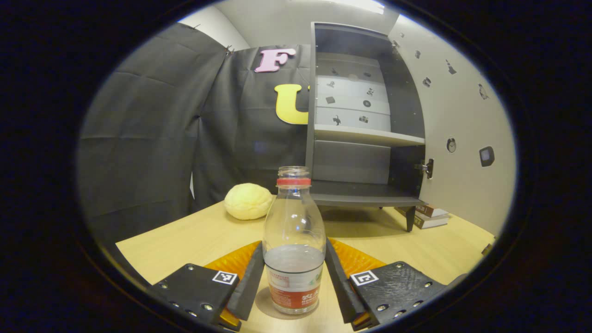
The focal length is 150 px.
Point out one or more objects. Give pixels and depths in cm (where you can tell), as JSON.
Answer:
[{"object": "clear bottle", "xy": [294, 241]}, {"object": "wooden table", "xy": [184, 241], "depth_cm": 26.3}, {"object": "dark cabinet", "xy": [366, 134], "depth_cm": 34.1}]

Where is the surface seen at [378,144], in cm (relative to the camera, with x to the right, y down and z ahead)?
(32.2, -10.4, 49.6)

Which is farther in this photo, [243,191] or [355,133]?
[243,191]

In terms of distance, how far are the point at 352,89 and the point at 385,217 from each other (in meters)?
0.655

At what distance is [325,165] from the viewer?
60.7 cm

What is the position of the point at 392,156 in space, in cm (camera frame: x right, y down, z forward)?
(42.1, -5.7, 53.6)

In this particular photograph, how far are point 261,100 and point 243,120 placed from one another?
0.574 ft

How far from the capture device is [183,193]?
662 millimetres

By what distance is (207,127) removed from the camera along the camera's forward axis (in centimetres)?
79.0

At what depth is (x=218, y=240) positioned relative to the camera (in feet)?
1.039

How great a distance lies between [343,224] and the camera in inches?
17.73

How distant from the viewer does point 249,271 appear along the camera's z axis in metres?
0.084

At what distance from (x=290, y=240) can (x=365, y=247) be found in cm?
32.5

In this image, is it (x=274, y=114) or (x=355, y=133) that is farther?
(x=274, y=114)

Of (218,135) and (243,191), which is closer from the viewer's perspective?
(243,191)

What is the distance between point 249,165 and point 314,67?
0.642m

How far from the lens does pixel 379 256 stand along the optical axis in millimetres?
256

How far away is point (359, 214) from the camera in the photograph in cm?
52.7
